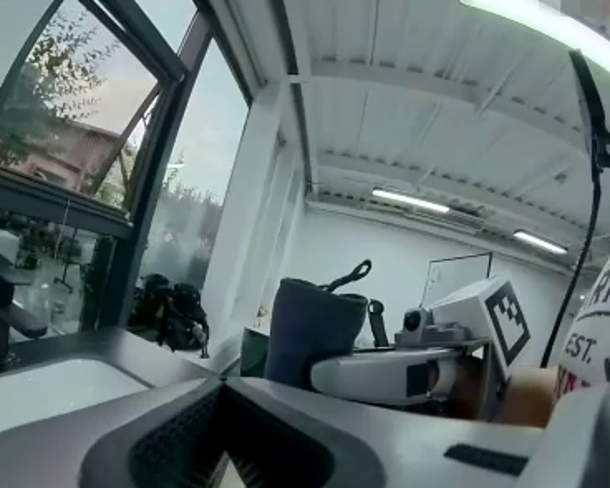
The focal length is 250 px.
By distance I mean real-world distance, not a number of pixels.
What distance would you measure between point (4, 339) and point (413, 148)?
382.8cm

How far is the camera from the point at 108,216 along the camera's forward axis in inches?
31.71

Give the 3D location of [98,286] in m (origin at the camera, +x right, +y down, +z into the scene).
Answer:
(-0.962, 0.202, 0.907)

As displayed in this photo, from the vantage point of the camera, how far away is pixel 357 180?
412.3 centimetres

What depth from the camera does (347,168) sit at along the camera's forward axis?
375.9 centimetres

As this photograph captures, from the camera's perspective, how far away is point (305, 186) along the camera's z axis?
14.590 feet

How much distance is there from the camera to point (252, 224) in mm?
1956

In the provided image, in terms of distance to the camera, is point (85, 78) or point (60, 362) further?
point (85, 78)

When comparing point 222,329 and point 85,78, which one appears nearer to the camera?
point 85,78

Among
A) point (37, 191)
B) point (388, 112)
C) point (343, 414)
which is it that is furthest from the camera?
point (388, 112)

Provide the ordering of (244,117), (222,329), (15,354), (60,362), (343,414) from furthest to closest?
1. (244,117)
2. (222,329)
3. (60,362)
4. (15,354)
5. (343,414)

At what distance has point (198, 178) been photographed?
1.661m

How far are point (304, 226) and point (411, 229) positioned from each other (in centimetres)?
187.7

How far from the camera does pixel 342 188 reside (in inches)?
172.25

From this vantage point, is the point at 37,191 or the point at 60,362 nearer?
the point at 60,362

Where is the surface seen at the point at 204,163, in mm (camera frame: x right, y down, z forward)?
(-714, -614, 1714)

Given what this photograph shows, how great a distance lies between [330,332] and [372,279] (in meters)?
4.426

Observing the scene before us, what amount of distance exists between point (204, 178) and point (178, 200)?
0.359 meters

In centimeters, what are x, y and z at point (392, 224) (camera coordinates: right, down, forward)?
(151.3, -32.9, 451.0)

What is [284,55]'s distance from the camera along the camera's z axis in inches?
72.18

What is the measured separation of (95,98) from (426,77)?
2464 mm

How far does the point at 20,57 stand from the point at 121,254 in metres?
0.910

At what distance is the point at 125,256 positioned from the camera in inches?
38.15
